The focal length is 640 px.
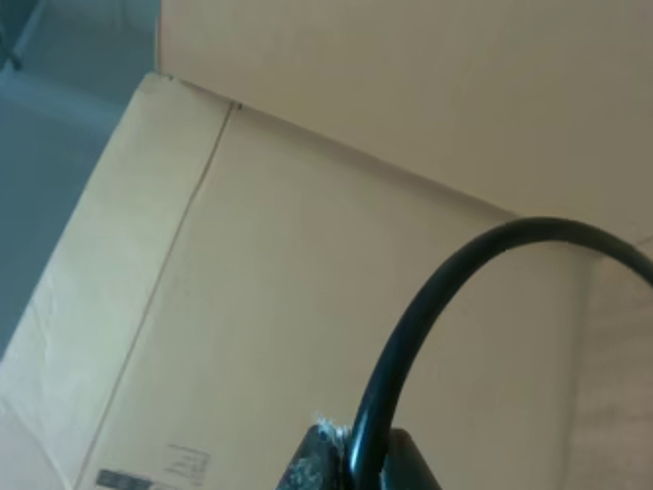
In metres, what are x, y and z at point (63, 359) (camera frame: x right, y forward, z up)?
(-0.341, 0.864, -0.148)

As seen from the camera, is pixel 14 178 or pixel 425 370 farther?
pixel 14 178

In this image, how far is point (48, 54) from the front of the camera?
380.4 cm

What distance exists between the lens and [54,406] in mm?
846

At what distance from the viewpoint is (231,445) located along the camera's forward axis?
88.1 cm

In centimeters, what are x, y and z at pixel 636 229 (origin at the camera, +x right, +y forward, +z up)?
(46.7, 92.7, 2.4)

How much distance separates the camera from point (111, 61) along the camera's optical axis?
12.708ft

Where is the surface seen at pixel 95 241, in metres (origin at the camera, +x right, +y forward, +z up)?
(-0.320, 0.916, 0.006)

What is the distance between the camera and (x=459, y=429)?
957mm

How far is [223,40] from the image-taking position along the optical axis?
0.779m

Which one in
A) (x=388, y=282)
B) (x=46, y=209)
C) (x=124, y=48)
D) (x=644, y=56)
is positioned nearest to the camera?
(x=644, y=56)

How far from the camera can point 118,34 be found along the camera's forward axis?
3931 mm

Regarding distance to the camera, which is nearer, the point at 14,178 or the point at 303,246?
the point at 303,246

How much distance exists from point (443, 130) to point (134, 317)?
19.28 inches

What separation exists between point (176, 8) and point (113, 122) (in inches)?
127.57

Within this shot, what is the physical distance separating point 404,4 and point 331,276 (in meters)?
0.459

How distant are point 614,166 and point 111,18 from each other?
144.82 inches

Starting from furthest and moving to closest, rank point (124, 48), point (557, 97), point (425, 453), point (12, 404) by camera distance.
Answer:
point (124, 48) → point (425, 453) → point (12, 404) → point (557, 97)

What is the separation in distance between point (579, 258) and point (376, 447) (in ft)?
3.605

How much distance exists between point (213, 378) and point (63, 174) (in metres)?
3.097

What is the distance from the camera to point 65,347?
0.869 m

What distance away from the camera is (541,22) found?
23.49 inches

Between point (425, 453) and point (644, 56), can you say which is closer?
point (644, 56)
